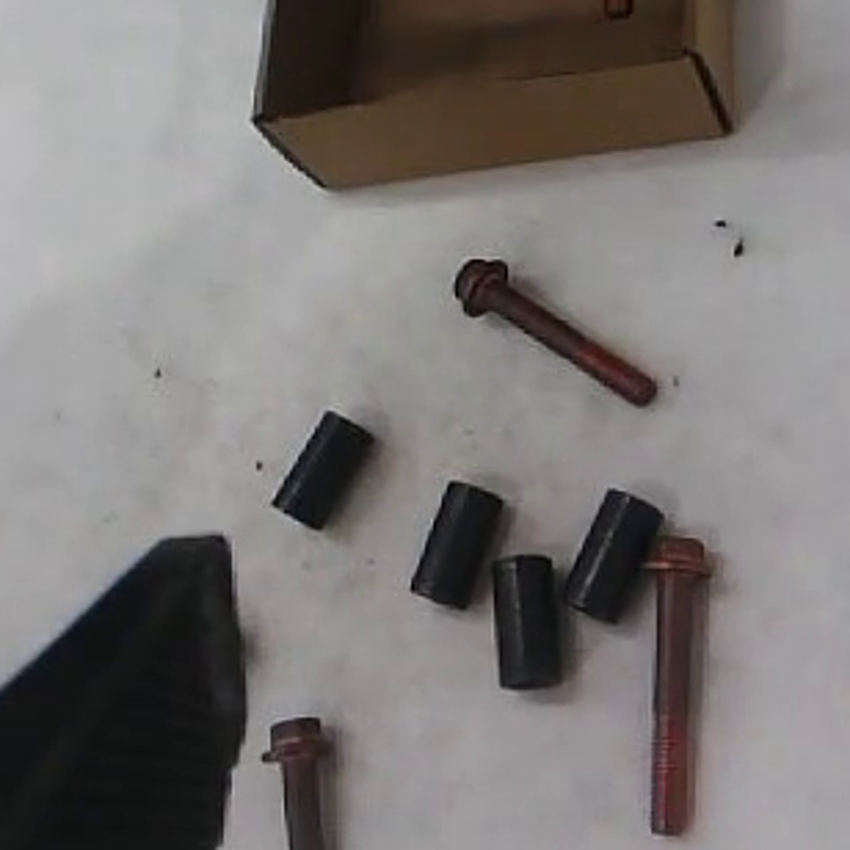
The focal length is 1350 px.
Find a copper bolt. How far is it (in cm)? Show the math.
Position in the image: (484, 280)
Opposite edges: (461, 269), (635, 404)
Size in pixels = √((635 - 461)² + (404 - 269)²) = 220 px
Actual size ≈ 7.4 cm
Distance from the camera = focal length × actual size / size in pixels = 1350 × 7.4 / 220 = 45.4 cm
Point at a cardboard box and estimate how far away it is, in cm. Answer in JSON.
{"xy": [473, 53], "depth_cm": 49.8}
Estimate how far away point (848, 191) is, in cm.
42.4
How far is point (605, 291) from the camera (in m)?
0.438
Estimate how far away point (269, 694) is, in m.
0.419
